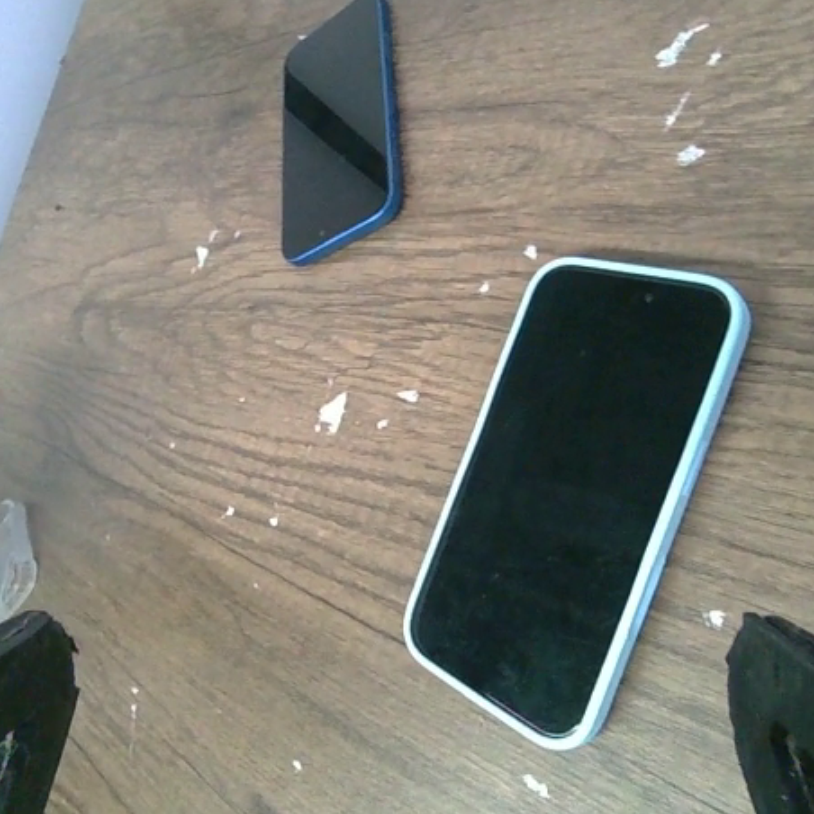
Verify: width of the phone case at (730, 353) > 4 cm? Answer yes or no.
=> yes
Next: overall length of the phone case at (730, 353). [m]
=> 0.150 m
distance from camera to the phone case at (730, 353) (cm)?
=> 20.3 cm
